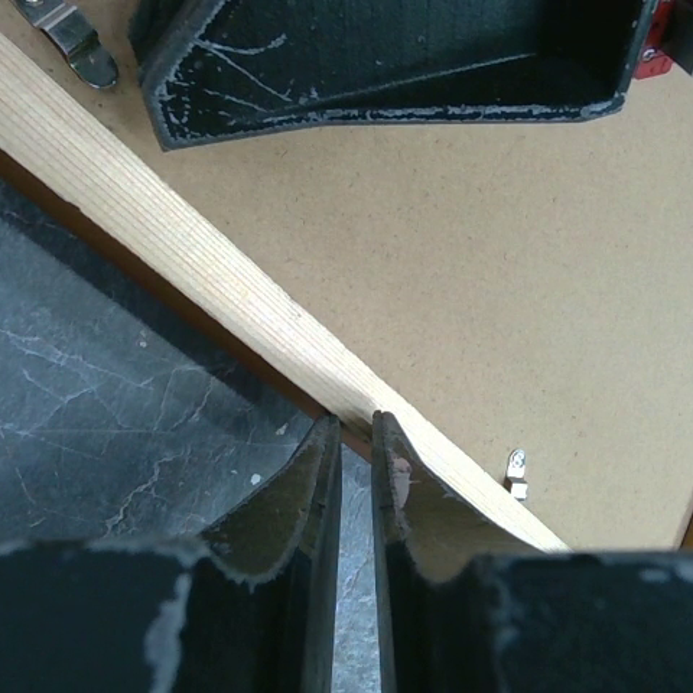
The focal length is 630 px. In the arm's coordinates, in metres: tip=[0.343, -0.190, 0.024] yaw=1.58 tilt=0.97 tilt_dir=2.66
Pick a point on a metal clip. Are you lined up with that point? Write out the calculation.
Metal clip: pixel (94, 64)
Where the gripper would land if it went straight down: (321, 417)
Error right in the image ≈ -0.056 m
Error up in the image ≈ 0.074 m
Image right, in the arm's axes = (cos(yaw), sin(yaw)) = (cos(1.58), sin(1.58)) = (-0.009, 1.000)
Image up, in the arm's axes = (-sin(yaw), cos(yaw)) = (-1.000, -0.009)
Move = error right × image right + error up × image up = -0.056 × (-0.009, 1.000) + 0.074 × (-1.000, -0.009) = (-0.073, -0.057) m
Goal = tip + move = (0.343, -0.190) + (-0.073, -0.057) = (0.270, -0.247) m
Distance to move = √((-0.073)² + (-0.057)²) = 0.093 m
Lined up (within 0.02 m)? 0.093 ≥ 0.02, so no
